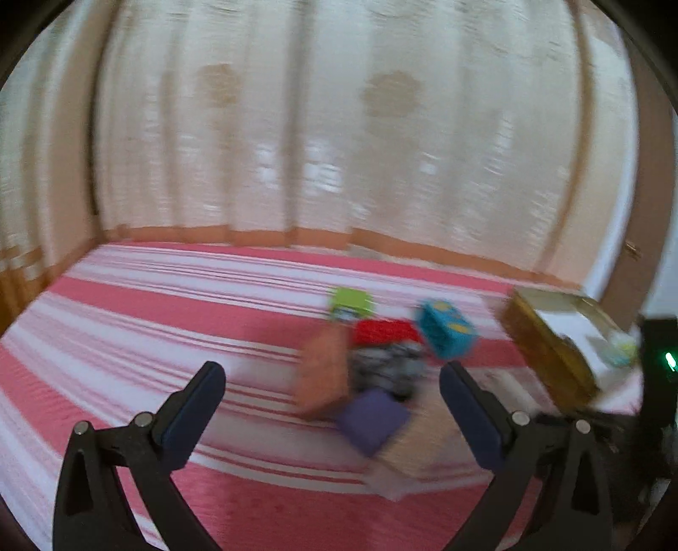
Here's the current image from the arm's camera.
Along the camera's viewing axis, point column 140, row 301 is 24.6 cm out.
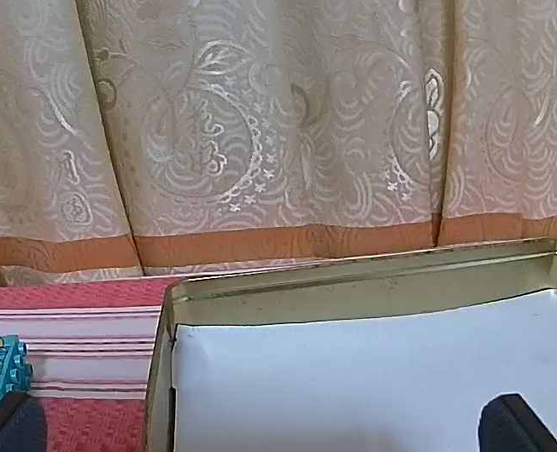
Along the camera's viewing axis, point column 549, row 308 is 33.4 cm out.
